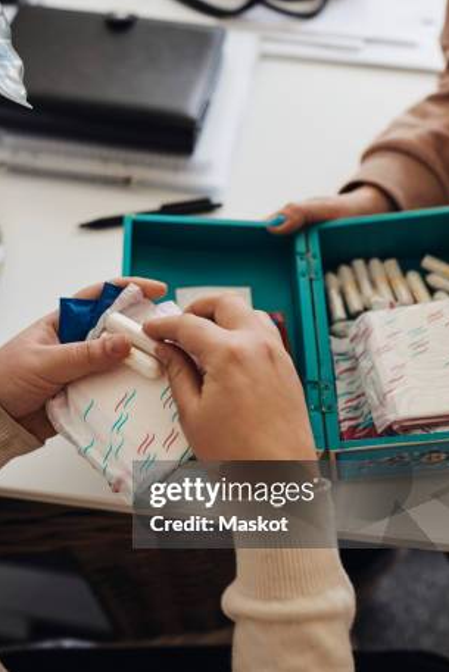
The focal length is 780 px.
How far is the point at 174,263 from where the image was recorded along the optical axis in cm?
72

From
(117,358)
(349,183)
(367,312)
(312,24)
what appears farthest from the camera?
(312,24)

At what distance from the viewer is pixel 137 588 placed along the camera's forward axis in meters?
0.93

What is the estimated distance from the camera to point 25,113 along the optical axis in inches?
31.0

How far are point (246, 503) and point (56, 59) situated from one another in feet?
1.72

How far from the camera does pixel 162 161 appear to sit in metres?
0.81

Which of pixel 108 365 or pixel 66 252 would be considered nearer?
pixel 108 365

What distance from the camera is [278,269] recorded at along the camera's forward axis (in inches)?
28.5

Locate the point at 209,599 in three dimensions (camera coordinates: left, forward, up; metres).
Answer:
(0.02, 0.96, -0.33)

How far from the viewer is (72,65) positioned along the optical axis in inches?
32.1

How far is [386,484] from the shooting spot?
62cm

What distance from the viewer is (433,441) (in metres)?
0.57

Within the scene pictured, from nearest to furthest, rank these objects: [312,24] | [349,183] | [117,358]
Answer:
[117,358] → [349,183] → [312,24]

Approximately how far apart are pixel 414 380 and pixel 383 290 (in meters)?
0.13

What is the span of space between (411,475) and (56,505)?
1.05 ft

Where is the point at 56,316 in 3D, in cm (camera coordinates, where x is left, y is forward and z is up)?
(13, 60, 1)

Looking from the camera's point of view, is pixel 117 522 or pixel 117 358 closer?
pixel 117 358

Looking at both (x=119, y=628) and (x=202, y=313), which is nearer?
(x=202, y=313)

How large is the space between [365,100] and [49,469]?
21.9 inches

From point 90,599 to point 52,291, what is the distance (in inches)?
24.6

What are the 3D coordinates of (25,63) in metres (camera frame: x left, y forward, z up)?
(0.21, 0.81, 0.28)

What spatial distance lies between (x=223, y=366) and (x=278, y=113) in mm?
458

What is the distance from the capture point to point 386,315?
0.63 metres
